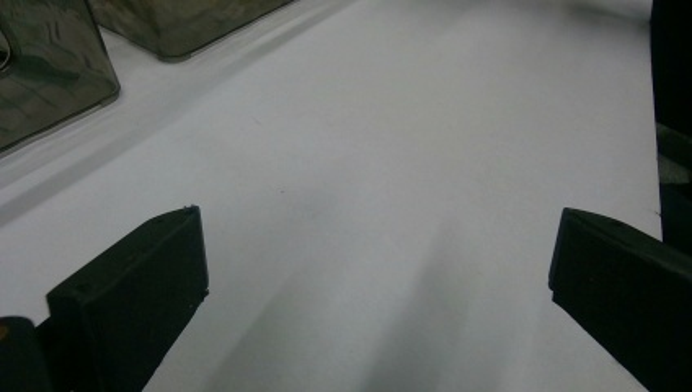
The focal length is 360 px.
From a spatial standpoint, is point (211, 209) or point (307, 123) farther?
point (307, 123)

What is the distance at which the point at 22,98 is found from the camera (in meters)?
0.139

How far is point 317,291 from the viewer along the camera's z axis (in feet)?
0.431

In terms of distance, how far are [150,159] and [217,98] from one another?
50 mm

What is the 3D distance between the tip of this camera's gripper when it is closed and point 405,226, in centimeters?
4.6

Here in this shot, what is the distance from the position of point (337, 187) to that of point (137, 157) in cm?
8.9

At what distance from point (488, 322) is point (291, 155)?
0.111 m

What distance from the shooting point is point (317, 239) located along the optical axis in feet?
0.475

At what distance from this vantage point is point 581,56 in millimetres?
290

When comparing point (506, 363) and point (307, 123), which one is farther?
point (307, 123)

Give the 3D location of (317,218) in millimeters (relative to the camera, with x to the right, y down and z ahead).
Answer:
(-12, 9, 151)

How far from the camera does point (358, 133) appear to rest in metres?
0.188

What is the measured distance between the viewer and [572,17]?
341mm

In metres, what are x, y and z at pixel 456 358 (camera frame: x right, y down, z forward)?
(0.039, 0.057, 0.124)

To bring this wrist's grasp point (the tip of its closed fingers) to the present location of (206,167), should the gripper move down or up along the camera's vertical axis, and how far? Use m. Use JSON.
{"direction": "up", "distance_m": 0.020}

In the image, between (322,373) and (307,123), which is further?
(307,123)

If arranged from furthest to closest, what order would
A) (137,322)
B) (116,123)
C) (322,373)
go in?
(116,123)
(322,373)
(137,322)

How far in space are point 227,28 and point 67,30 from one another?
94 mm

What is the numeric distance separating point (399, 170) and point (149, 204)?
0.368 feet

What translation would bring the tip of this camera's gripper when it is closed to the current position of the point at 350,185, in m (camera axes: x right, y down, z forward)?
(-0.008, -0.012, 0.052)

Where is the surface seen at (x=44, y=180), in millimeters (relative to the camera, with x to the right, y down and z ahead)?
(-121, -6, 141)

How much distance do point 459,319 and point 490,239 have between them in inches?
1.71

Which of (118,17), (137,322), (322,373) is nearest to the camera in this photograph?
(137,322)

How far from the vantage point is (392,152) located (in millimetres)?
183

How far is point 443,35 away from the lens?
0.274 m

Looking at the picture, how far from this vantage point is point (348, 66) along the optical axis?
225mm

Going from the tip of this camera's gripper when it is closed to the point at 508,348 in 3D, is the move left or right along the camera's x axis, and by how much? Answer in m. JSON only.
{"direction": "right", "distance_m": 0.050}
